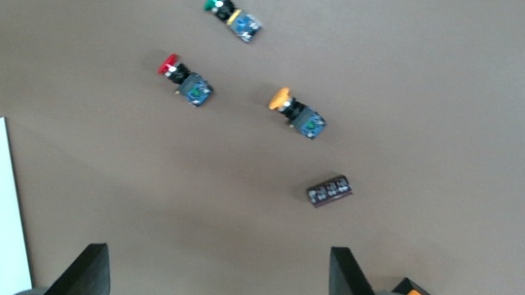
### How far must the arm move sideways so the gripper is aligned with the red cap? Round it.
left: 9 centimeters

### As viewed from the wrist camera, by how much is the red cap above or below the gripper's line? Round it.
up: 10 centimeters

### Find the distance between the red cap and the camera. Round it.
53 centimeters

